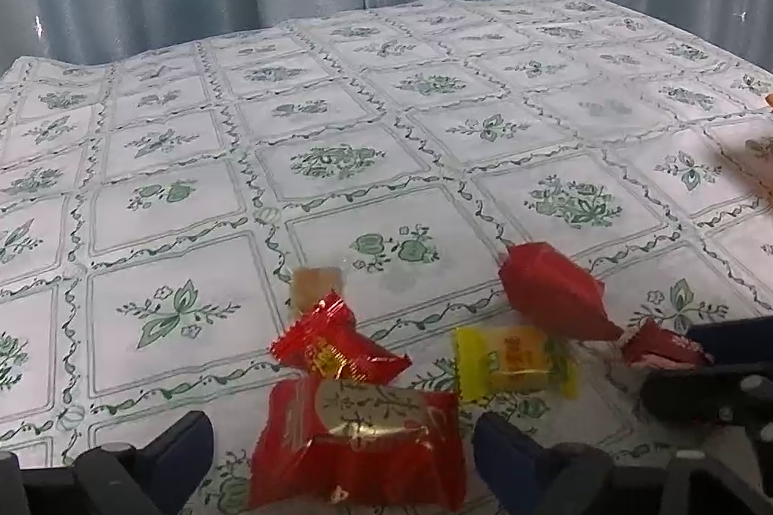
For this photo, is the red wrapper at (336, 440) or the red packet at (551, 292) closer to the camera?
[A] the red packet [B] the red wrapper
B
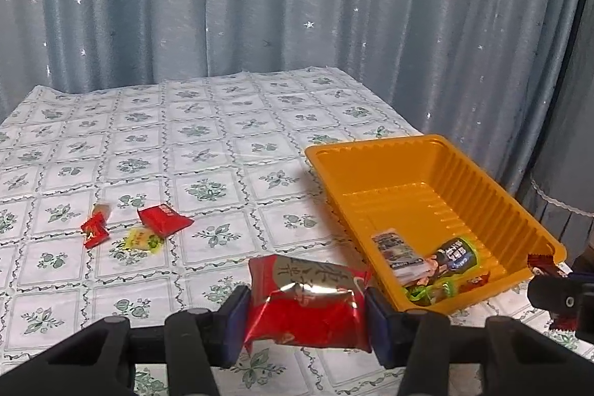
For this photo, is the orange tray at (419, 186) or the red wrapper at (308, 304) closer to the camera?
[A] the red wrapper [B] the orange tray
A
